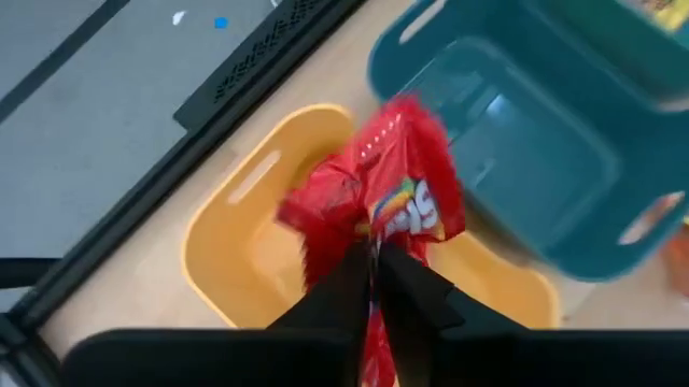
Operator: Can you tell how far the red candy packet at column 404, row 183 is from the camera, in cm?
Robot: In camera coordinates, the red candy packet at column 404, row 183 has a depth of 10.3 centimetres.
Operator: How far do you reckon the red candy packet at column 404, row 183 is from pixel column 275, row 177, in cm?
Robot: Taking depth into account, the red candy packet at column 404, row 183 and pixel column 275, row 177 are 16.5 centimetres apart.
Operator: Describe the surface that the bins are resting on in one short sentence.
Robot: The bins are resting on a light beige surface.
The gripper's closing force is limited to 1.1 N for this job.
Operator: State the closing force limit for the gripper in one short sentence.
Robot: The gripper's closing force limit is 1.1 N.
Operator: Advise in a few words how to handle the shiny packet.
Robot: Grip gently to avoid tearing it.
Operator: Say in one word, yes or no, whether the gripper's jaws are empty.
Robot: No
